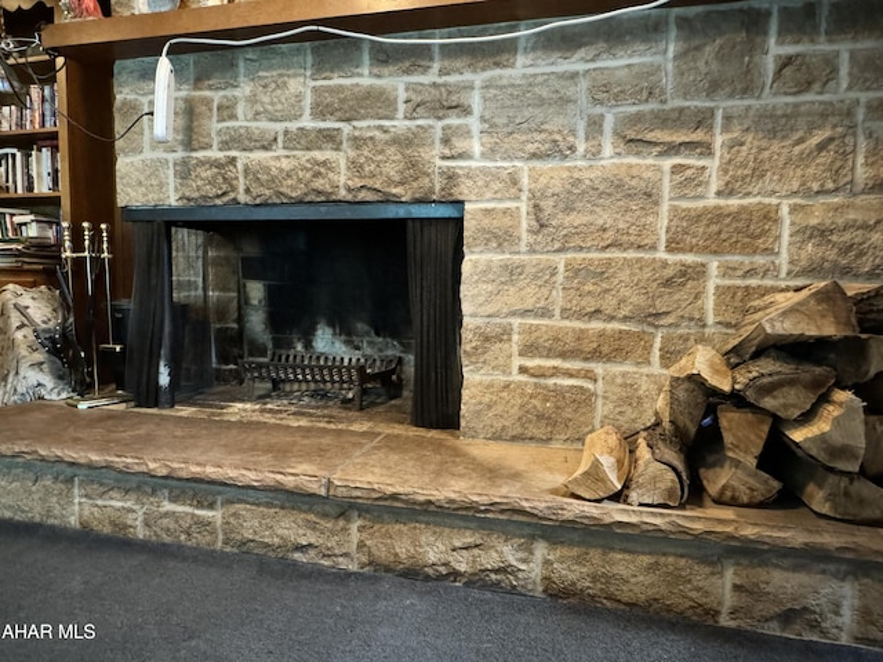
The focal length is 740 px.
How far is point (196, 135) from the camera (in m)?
2.61
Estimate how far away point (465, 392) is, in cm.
239.2
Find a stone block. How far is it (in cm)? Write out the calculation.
Location: (635, 581)
Opposite edges: (542, 567), (722, 593)
Apparent size = √((722 − 542)² + (593 − 567)²) = 182 px
Real size ≈ 46.7 cm
Distance = focal length × real size / apparent size = 740 × 46.7 / 182 = 189.9 cm
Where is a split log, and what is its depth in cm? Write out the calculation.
Location: (794, 320)
Opposite edges: (725, 352), (850, 301)
Apparent size = √((850 − 725)² + (352 − 301)²) = 135 px
Real size ≈ 33.1 cm
Distance = focal length × real size / apparent size = 740 × 33.1 / 135 = 181.4 cm
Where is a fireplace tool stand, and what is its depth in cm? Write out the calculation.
Location: (91, 297)
Opposite edges: (84, 222), (102, 406)
Apparent size = √((102 − 84)² + (406 − 222)²) = 185 px
Real size ≈ 71.4 cm
Distance = focal length × real size / apparent size = 740 × 71.4 / 185 = 285.6 cm
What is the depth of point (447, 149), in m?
2.36
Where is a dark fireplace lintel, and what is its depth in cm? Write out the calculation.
Location: (294, 211)
Opposite edges: (123, 214), (462, 208)
Apparent size = √((462 − 123)² + (214 − 208)²) = 339 px
Real size ≈ 115.9 cm
Distance = focal length × real size / apparent size = 740 × 115.9 / 339 = 253.0 cm
